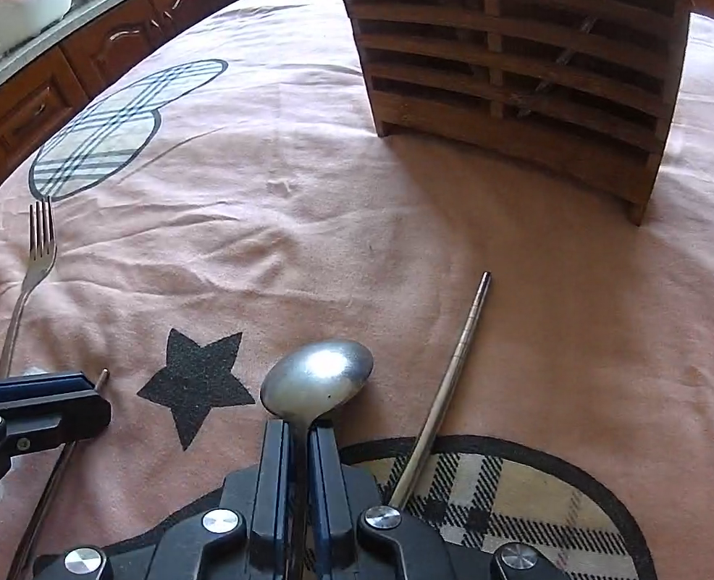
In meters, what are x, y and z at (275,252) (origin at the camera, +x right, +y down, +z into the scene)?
(-0.033, -0.016, 0.181)

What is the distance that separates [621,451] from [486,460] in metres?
0.043

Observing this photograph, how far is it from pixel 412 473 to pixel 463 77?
15.6cm

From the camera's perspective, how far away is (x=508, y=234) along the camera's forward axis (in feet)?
0.551

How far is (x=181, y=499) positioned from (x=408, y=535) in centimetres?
8.3

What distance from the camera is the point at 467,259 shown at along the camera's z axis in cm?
16.3

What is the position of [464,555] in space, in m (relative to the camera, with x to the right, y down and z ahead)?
(0.022, 0.049, 0.072)

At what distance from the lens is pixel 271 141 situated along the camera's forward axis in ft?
0.774

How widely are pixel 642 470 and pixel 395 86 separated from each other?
0.190 m

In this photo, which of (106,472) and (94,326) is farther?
(94,326)

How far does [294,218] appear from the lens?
193 mm

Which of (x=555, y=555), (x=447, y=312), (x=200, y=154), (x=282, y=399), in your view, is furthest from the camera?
(x=200, y=154)

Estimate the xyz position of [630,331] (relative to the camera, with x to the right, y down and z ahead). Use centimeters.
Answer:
(9.5, 1.2, 13.3)

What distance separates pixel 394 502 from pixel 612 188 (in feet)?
0.494

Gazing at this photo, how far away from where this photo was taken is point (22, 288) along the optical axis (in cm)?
20.2

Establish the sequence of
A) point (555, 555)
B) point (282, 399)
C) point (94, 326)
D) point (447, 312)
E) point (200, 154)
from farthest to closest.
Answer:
point (200, 154) > point (94, 326) > point (447, 312) > point (282, 399) > point (555, 555)

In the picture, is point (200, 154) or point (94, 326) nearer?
point (94, 326)

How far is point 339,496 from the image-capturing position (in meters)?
0.086

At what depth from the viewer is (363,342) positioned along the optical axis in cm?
14.7

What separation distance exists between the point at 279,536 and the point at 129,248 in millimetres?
173

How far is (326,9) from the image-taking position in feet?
1.317

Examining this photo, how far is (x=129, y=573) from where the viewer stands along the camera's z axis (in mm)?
59

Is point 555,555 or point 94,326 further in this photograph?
point 94,326
